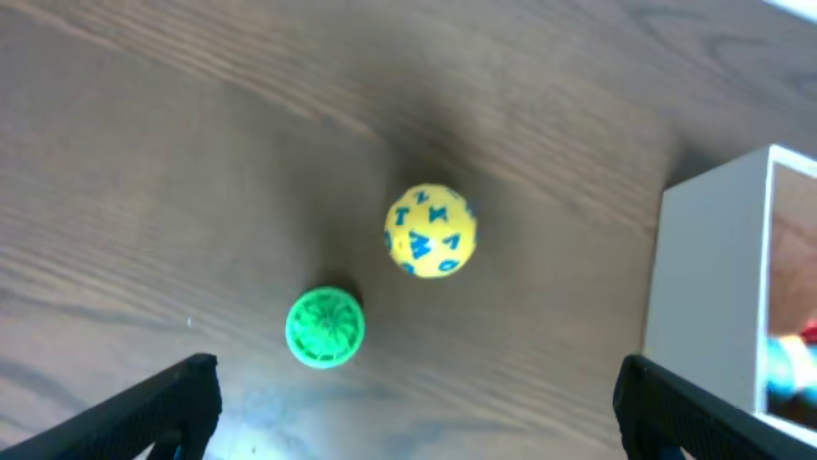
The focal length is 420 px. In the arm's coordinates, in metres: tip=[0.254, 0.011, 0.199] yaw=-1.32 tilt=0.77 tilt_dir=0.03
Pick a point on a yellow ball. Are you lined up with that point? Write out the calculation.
Yellow ball: at (429, 230)
Spot straight below the gripper: (350, 361)
Offset right in the picture ≈ 0.043 m
Offset up in the picture ≈ 0.081 m
Picture right, in the arm's axes = (cos(yaw), sin(yaw)) = (cos(-1.32), sin(-1.32)) = (0.248, -0.969)
Picture up, in the arm's axes = (-sin(yaw), cos(yaw)) = (0.969, 0.248)
Move = offset right × picture right + offset up × picture up = 0.043 × (0.248, -0.969) + 0.081 × (0.969, 0.248) = (0.089, -0.022) m
New position = tip + move = (0.254, 0.011) + (0.089, -0.022) = (0.343, -0.011) m
Distance to move = √(0.089² + (-0.022)²) = 0.092 m
Lined up (within 0.02 m)? 0.092 ≥ 0.02, so no
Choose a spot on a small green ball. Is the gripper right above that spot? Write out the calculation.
Small green ball: at (324, 327)
Spot straight below the gripper: (350, 361)
Offset right in the picture ≈ -0.017 m
Offset up in the picture ≈ 0.021 m
Picture right, in the arm's axes = (cos(yaw), sin(yaw)) = (cos(-1.32), sin(-1.32)) = (0.248, -0.969)
Picture up, in the arm's axes = (-sin(yaw), cos(yaw)) = (0.969, 0.248)
Move = offset right × picture right + offset up × picture up = -0.017 × (0.248, -0.969) + 0.021 × (0.969, 0.248) = (0.016, 0.022) m
New position = tip + move = (0.254, 0.011) + (0.016, 0.022) = (0.270, 0.033) m
Distance to move = √(0.016² + 0.022²) = 0.027 m
Lined up (within 0.02 m)? 0.027 ≥ 0.02, so no
